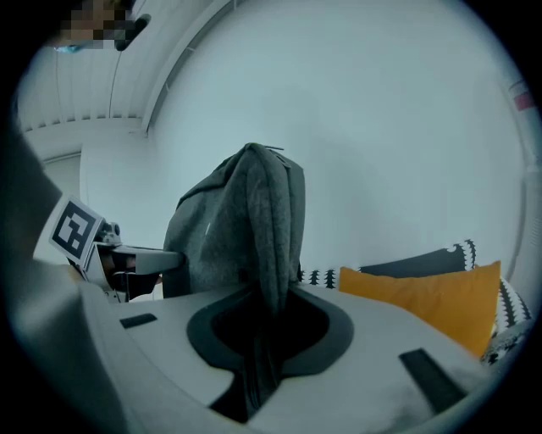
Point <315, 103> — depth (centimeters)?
It's roughly 36.0 centimeters from the lens.
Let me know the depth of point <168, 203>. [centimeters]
Point <168, 203> sits about 129.4 centimeters away.
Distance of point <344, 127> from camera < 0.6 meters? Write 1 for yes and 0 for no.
1
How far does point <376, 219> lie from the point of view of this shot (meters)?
It's 0.362 meters away.
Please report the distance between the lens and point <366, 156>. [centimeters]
Its depth is about 33.4 centimeters.
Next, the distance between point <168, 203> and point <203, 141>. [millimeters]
Somewhere around 1057 millimeters.
